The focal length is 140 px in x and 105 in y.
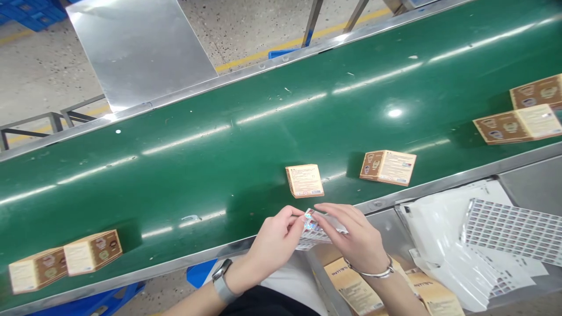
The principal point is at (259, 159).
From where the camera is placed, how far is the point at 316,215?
24.6 centimetres

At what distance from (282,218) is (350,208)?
119 millimetres

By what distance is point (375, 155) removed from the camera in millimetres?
366

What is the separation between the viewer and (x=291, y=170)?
348 millimetres

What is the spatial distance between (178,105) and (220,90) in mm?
153

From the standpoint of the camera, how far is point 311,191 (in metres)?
0.342

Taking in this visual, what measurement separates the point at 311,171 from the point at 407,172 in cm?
23.0

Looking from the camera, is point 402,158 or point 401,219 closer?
point 402,158

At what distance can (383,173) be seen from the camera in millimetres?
336

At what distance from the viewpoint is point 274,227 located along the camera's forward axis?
21.6cm

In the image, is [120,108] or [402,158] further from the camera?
[120,108]

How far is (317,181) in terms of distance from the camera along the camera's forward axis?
0.343 m

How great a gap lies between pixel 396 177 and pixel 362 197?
4.54 inches

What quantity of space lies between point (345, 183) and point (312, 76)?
0.445m

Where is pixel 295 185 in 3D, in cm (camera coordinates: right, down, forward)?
(9.1, 8.8, 34.5)

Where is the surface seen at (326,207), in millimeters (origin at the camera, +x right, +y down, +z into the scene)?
(119, 113, 243)

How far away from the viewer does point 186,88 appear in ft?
1.480

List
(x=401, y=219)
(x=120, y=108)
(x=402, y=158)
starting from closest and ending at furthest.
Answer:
1. (x=402, y=158)
2. (x=401, y=219)
3. (x=120, y=108)

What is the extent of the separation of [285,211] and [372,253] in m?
0.133

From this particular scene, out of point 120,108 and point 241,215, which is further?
point 120,108

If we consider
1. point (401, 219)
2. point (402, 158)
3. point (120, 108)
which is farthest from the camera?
point (120, 108)

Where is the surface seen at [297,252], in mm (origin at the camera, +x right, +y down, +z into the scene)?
(126, 404, 449)

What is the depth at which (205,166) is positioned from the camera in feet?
1.420
